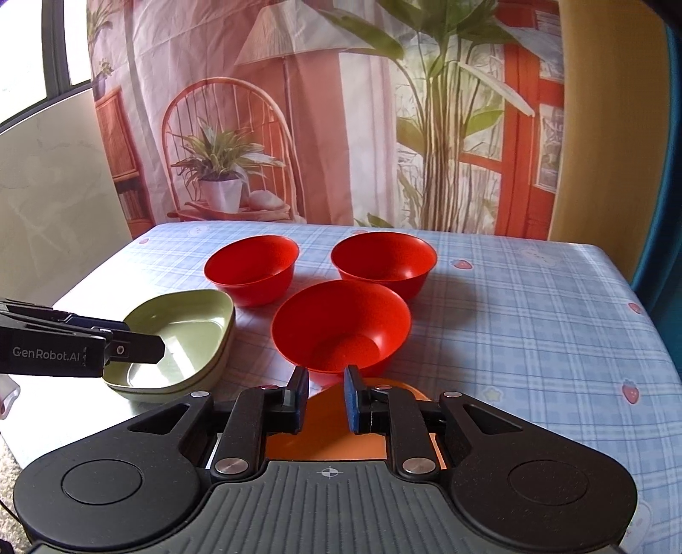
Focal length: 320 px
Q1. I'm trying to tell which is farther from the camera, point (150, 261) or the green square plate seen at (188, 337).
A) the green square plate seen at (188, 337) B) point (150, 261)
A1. B)

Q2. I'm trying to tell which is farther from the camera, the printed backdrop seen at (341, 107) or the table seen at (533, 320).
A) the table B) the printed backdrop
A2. B)

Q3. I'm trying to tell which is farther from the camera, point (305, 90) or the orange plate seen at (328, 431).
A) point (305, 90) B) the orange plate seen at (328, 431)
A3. A)

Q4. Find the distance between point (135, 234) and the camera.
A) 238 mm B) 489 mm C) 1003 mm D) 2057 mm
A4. C)

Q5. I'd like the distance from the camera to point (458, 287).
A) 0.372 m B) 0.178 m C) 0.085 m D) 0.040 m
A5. A)

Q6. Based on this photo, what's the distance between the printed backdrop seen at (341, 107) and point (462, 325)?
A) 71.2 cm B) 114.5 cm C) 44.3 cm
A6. C)

